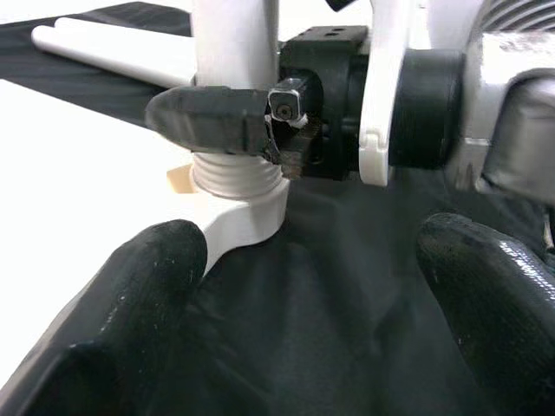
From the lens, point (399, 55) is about 10.6 centimeters away.
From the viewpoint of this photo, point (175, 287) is 7.6 centimeters away.
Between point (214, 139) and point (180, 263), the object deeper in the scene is point (214, 139).
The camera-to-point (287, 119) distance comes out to 11.1 centimeters.
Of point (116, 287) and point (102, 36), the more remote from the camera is point (102, 36).
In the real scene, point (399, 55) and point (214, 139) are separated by 6.9 centimeters, point to point.
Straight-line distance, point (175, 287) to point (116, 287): 1.5 centimeters.
